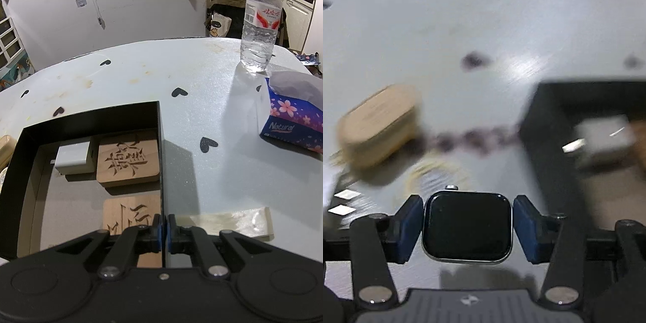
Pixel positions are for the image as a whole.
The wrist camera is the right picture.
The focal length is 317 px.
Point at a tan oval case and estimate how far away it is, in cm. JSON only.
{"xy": [379, 128], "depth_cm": 21.9}
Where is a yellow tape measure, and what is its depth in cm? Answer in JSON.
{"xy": [438, 175], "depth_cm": 22.9}
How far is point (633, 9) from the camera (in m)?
0.51
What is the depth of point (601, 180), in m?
0.27
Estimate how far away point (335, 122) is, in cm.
26.2
